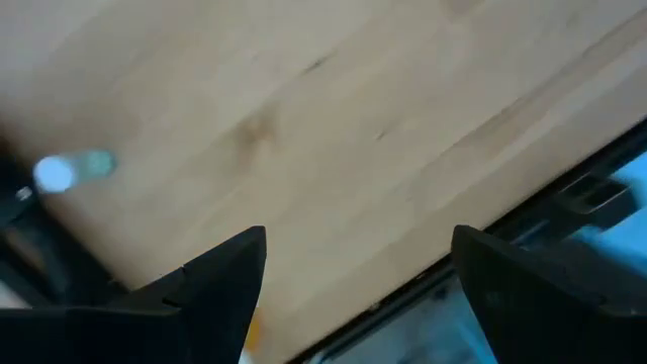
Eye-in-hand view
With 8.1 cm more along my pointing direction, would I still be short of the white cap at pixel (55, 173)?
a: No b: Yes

b

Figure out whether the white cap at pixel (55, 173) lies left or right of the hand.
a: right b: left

b

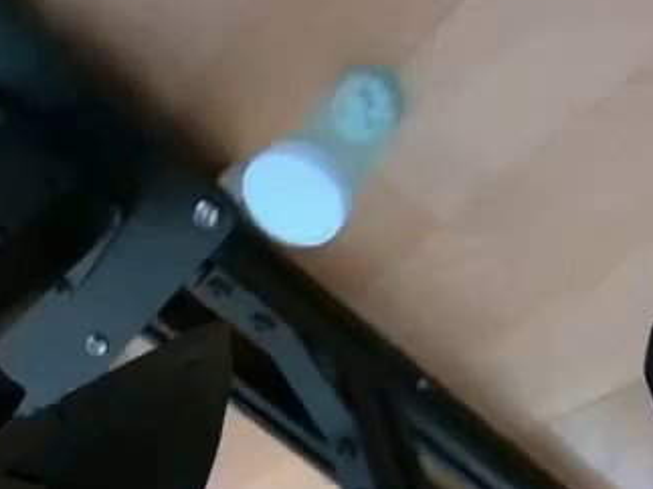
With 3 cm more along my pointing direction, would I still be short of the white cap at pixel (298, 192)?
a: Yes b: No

a

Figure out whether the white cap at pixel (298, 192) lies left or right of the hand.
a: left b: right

a

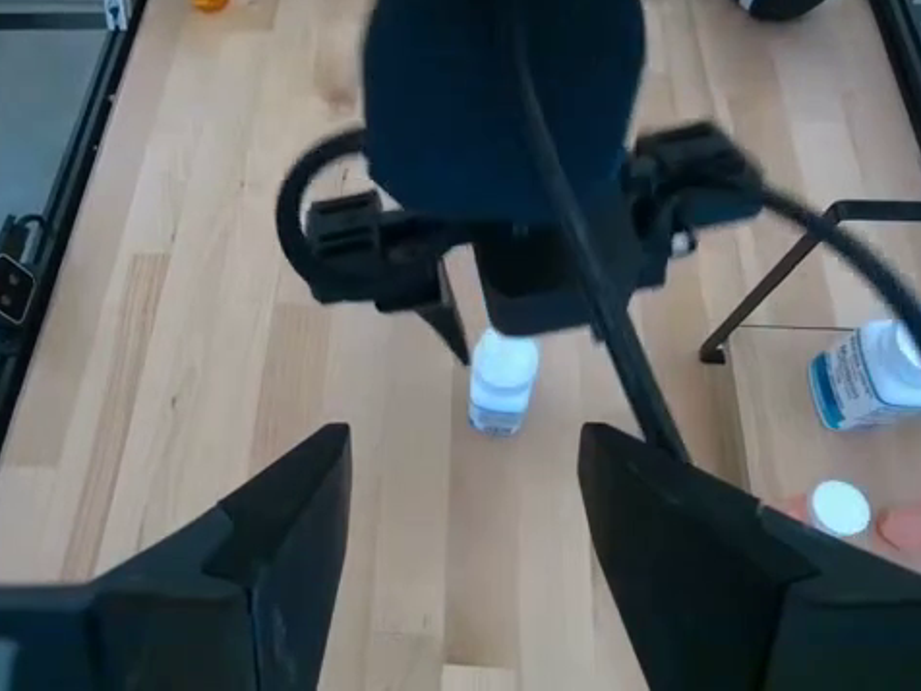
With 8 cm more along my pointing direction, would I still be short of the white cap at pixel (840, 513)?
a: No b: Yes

b

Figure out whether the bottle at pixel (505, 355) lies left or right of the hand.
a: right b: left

a

